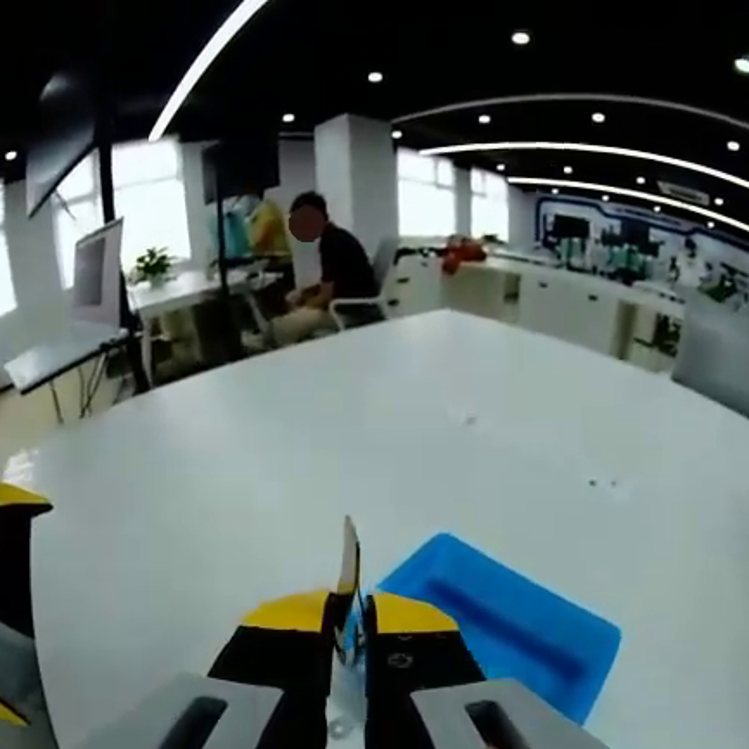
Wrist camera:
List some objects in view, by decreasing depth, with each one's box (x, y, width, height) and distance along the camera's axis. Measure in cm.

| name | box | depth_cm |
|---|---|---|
| computer monitor | [552, 214, 38, 25] | 409.8 |
| computer monitor | [621, 220, 28, 26] | 349.6 |
| white cabinet | [389, 254, 54, 63] | 318.6 |
| green potted plant | [130, 247, 41, 37] | 248.0 |
| white cabinet | [517, 270, 102, 85] | 219.3 |
| gray office chair | [329, 239, 69, 91] | 196.3 |
| computer monitor | [202, 131, 78, 73] | 134.2 |
| computer monitor | [71, 218, 52, 109] | 62.9 |
| blue plastic tray | [379, 535, 242, 188] | 22.7 |

